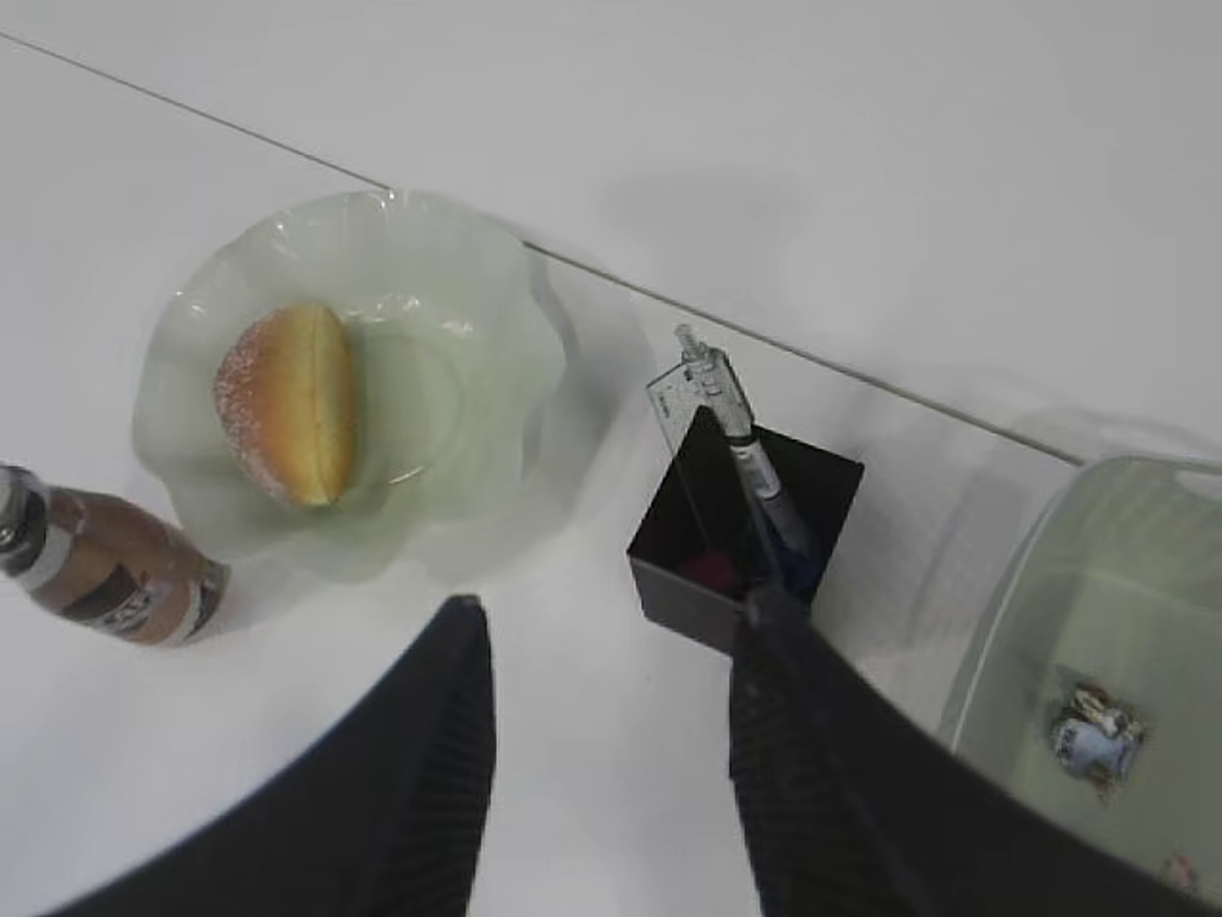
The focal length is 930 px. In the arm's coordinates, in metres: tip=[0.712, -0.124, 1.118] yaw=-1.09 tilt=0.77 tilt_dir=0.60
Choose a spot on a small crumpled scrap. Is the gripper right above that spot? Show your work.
Small crumpled scrap: pixel (1091, 728)
Going straight down, the gripper lands at: (681, 715)
Gap right in the image ~ 0.175 m
Gap up in the image ~ -0.008 m
Image right, in the arm's axes = (cos(yaw), sin(yaw)) = (cos(-1.09), sin(-1.09)) = (0.462, -0.887)
Image up, in the arm's axes = (-sin(yaw), cos(yaw)) = (0.887, 0.462)
Move = gap right * image right + gap up * image up = 0.175 * (0.462, -0.887) + (-0.008) * (0.887, 0.462) = (0.074, -0.159) m
Goal = tip + move = (0.712, -0.124) + (0.074, -0.159) = (0.786, -0.283) m
Length of the move = sqrt(0.074**2 + (-0.159)**2) = 0.175 m
Lined up (within 0.02 m)? 0.175 >= 0.02, so no
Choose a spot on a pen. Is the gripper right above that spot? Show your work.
Pen: pixel (736, 425)
Going straight down, the gripper lands at: (681, 715)
Gap right in the image ~ 0.029 m
Gap up in the image ~ 0.106 m
Image right, in the arm's axes = (cos(yaw), sin(yaw)) = (cos(-1.09), sin(-1.09)) = (0.462, -0.887)
Image up, in the arm's axes = (-sin(yaw), cos(yaw)) = (0.887, 0.462)
Move = gap right * image right + gap up * image up = 0.029 * (0.462, -0.887) + 0.106 * (0.887, 0.462) = (0.107, 0.023) m
Goal = tip + move = (0.712, -0.124) + (0.107, 0.023) = (0.819, -0.101) m
Length of the move = sqrt(0.107**2 + 0.023**2) = 0.109 m
Lined up (within 0.02 m)? 0.109 >= 0.02, so no
